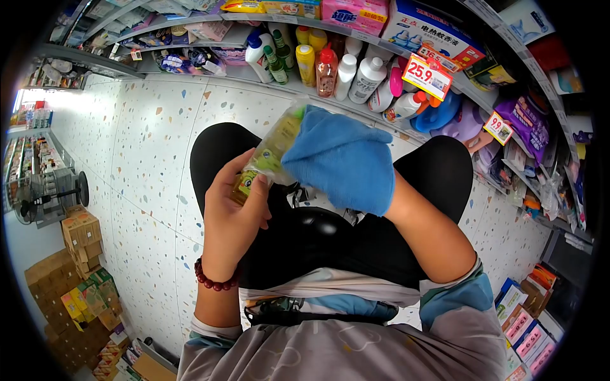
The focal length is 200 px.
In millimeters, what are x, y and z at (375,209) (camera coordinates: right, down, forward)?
(78, 22, 197)

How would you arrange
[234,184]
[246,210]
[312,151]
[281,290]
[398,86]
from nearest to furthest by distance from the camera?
1. [312,151]
2. [246,210]
3. [234,184]
4. [281,290]
5. [398,86]

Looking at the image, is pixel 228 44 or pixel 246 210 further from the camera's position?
pixel 228 44

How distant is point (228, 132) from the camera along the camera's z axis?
32.6 cm

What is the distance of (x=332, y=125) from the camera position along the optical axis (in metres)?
0.188

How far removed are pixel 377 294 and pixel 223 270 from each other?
278 mm

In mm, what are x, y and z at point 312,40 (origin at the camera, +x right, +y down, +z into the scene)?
(29, -401, 416)

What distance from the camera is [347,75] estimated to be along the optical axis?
17.85 inches

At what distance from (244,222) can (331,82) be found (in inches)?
19.35

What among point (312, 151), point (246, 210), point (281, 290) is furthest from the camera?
point (281, 290)

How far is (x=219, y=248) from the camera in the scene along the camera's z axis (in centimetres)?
20.3

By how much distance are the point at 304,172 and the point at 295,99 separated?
182 mm

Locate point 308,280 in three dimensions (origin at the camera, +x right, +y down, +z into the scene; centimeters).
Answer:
(1.2, 16.8, 33.3)

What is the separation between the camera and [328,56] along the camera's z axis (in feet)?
1.337

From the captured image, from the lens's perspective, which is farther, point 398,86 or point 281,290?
point 398,86

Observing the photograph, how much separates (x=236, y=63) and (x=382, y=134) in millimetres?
682

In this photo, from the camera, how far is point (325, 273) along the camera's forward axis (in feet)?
1.113

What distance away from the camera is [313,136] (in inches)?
7.53

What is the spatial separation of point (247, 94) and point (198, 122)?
26.8 cm

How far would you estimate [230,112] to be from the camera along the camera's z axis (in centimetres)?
76.7

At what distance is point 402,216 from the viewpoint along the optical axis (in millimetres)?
202

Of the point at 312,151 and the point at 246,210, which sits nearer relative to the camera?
the point at 312,151

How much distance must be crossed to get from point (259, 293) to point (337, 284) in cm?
15.5
